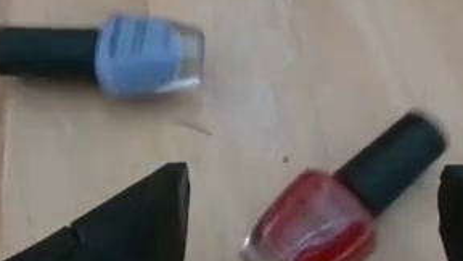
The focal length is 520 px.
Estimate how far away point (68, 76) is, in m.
0.16
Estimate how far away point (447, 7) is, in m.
0.18
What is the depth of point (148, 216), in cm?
7.9
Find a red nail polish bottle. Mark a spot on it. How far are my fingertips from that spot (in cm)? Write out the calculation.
Where the fingertips would meet: at (310, 181), depth: about 10.9 cm
Red nail polish bottle: at (309, 242), depth: about 13.0 cm
Ahead = object depth - fingertip depth = 13.0 - 10.9 = 2.1 cm
Right of the fingertips: about 0.2 cm
Down from the fingertips: about 1.9 cm
Total distance = sqrt(ahead^2 + right^2 + down^2) = sqrt(2.1^2 + 0.2^2 + 1.9^2) = 2.8 cm
